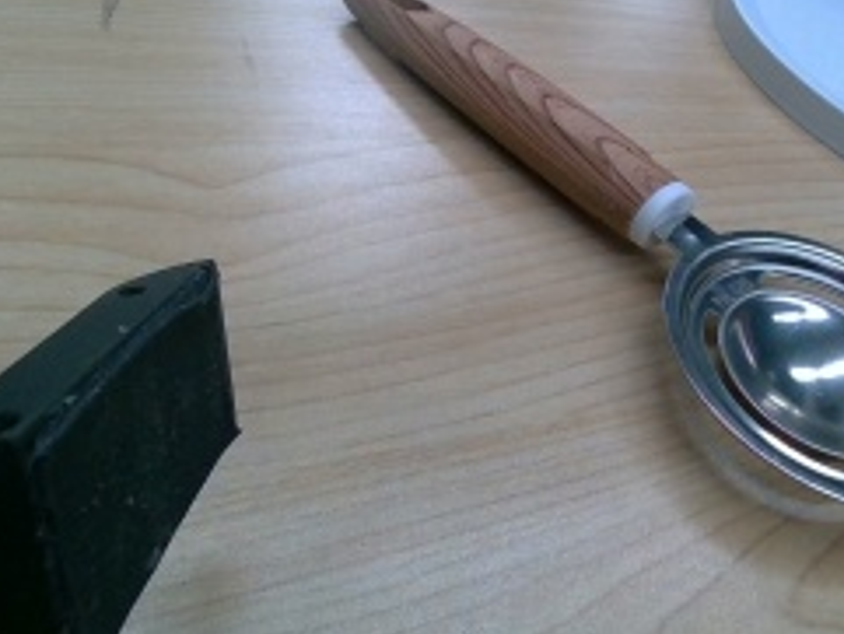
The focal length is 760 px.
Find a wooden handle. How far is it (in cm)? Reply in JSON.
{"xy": [572, 148], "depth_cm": 18.1}
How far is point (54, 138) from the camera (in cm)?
16.6
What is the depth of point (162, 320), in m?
0.076
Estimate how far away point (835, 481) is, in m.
0.134
